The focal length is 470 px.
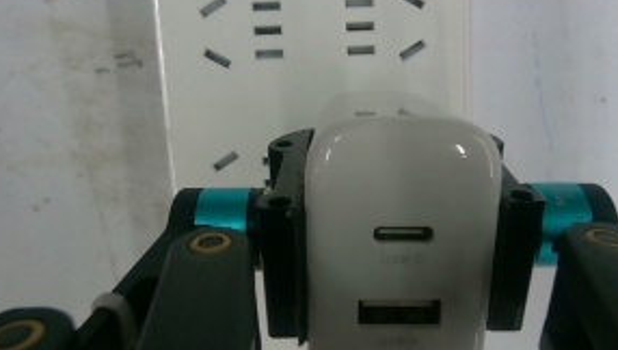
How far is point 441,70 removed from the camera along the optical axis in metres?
0.130

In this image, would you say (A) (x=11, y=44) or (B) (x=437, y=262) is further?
(A) (x=11, y=44)

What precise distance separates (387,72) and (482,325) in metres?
0.073

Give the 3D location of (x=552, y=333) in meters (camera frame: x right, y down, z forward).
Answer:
(0.042, 0.027, 0.077)

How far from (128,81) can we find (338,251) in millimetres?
111

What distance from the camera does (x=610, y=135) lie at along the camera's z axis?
15.9cm

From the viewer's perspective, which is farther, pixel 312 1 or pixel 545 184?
pixel 312 1

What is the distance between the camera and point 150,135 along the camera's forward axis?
16.5 cm

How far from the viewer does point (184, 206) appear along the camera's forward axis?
9.4cm

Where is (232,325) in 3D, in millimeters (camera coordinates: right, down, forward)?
(-10, 19, 60)

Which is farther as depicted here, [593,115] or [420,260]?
[593,115]

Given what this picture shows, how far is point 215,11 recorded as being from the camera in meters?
0.131

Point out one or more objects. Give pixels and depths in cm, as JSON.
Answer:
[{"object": "white USB charger", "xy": [398, 268], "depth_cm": 8.5}]

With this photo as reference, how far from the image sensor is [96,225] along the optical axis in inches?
6.68

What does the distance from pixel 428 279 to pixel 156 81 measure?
118mm

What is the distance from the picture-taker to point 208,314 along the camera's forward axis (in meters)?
0.062

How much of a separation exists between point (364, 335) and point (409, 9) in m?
0.087

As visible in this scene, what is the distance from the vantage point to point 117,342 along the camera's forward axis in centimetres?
7.2
